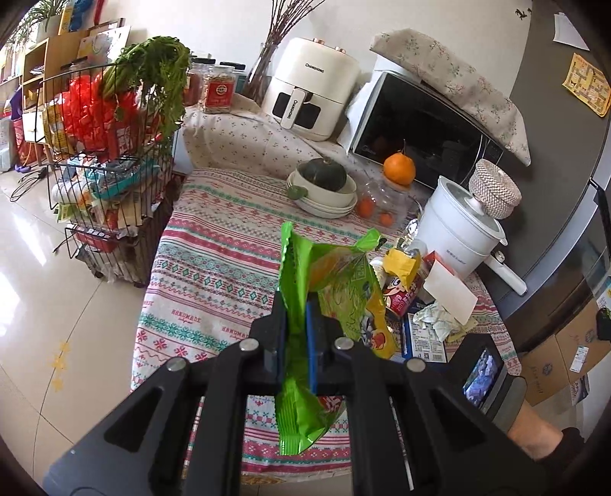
How much distance separates the camera from the air fryer at (313, 88) (m)? Round it. Just the number.
0.54

Of the spot at (442, 353) and the spot at (113, 361), which has the smaller depth?
spot at (442, 353)

Is the microwave at (420, 129) farther from the camera than the white pot at (462, 237)? Reply YES or NO.
YES

Which of the green squash at (325, 184) or the spot at (269, 126) is the shorter distance from the camera?
green squash at (325, 184)

Is the spot at (233, 72) nearer to the camera than the spot at (181, 256), or the other way round?
spot at (181, 256)

Tell me how far into the scene the spot at (408, 279) sits, measured from the camera. (Unit: m) Round it. Just the number.
0.33

Camera-to-spot at (397, 59) range (m)? Round it. Just the number.
0.36

Q: distance between the air fryer at (313, 88) and the green squash at (325, 184) (m)? Round it. Just the number.
0.29

